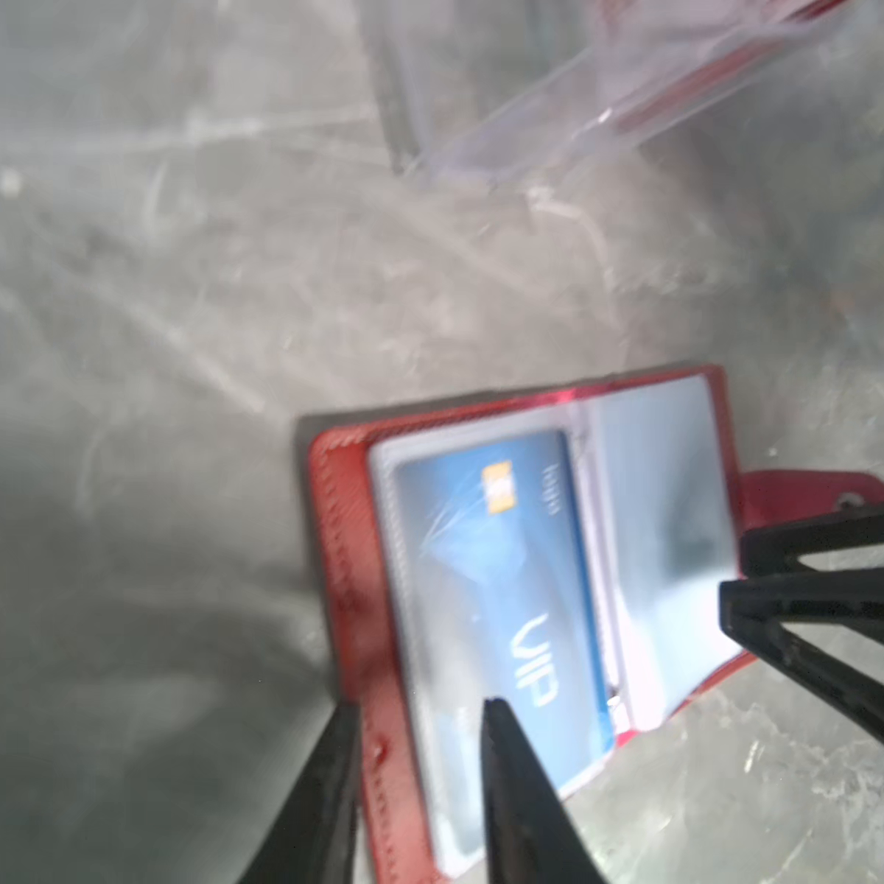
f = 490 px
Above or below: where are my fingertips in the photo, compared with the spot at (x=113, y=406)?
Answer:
below
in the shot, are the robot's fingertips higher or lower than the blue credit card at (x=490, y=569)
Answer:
lower
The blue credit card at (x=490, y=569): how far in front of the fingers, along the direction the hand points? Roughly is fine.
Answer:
4 centimeters
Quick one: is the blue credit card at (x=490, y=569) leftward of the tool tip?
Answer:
no
